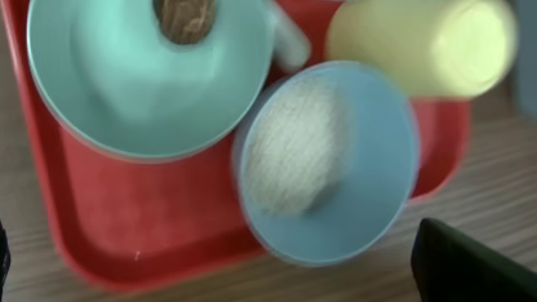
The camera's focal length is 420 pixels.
[request] how far r the fingers from the blue bowl near (x=320, y=238)
[reply] roughly 19.3 cm
[request] How far left/right must the TCP travel to sit in line with the red tray near (x=149, y=226)?
[reply] Maybe 4.0 cm left.
[request] Would the gripper still be short of the red tray near (x=149, y=226) after advancing 9.2 cm in the direction it points? (yes/no)
[reply] yes
